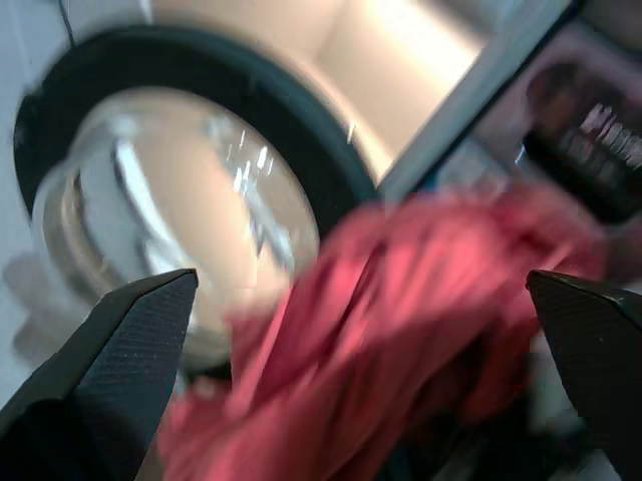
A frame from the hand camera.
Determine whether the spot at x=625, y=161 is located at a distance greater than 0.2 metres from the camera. yep
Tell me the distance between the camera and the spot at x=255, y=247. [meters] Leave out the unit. 0.368
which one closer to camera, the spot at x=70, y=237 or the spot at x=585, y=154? spot at x=585, y=154
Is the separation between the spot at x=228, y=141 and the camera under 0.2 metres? nope
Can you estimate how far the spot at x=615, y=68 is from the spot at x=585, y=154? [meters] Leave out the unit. 0.061
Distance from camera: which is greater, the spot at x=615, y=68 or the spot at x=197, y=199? spot at x=197, y=199
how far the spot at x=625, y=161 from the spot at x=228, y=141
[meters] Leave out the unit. 0.301
